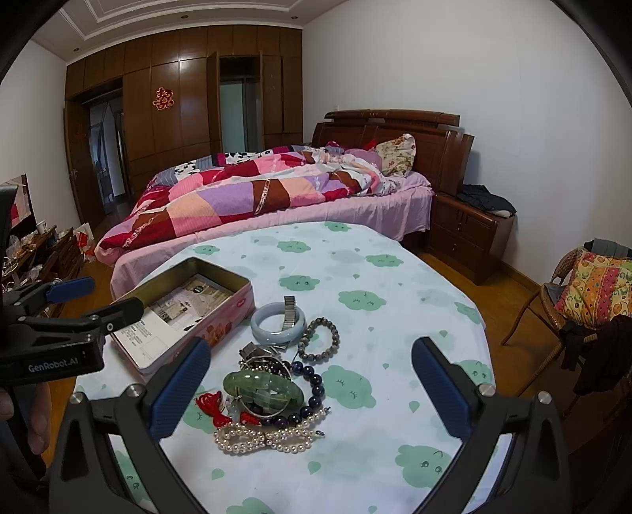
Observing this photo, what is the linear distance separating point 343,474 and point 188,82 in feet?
12.298

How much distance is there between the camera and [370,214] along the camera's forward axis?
1.281 metres

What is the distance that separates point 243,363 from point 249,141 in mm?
4079

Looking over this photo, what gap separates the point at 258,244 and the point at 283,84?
3552 mm

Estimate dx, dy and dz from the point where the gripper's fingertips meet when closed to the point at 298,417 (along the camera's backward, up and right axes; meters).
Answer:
(-0.071, -0.104, -0.011)

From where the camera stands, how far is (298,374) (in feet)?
0.835

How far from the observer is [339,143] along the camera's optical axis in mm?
2364

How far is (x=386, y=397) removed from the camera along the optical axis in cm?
21.9

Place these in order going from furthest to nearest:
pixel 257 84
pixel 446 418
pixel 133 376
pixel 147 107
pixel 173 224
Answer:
1. pixel 257 84
2. pixel 147 107
3. pixel 173 224
4. pixel 133 376
5. pixel 446 418

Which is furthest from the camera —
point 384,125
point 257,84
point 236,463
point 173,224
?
point 257,84

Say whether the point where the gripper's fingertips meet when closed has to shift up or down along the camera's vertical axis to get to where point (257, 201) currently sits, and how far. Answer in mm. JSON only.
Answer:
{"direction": "up", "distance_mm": 349}

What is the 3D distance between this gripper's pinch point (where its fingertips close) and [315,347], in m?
0.169

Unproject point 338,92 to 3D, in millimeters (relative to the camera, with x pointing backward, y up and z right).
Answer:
(-2402, 2204, 375)

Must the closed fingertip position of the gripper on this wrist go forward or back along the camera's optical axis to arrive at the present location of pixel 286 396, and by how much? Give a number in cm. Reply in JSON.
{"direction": "forward", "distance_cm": 7.5}

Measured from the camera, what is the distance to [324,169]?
1428 millimetres

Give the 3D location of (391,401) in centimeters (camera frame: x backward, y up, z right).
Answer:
(-21.4, -13.6, 8.6)

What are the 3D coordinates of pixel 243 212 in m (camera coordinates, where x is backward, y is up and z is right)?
(-1.032, 0.257, -0.288)

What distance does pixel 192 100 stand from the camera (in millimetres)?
2386

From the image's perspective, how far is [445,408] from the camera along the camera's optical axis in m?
0.069

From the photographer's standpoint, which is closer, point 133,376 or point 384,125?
point 133,376

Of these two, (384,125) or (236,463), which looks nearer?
(236,463)

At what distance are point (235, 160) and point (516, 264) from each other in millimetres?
2525

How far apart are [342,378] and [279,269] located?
0.791 feet

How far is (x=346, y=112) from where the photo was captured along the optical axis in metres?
2.279

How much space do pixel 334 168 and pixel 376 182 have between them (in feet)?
0.975

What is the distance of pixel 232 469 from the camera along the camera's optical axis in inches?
6.03

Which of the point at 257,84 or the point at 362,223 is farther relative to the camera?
the point at 257,84
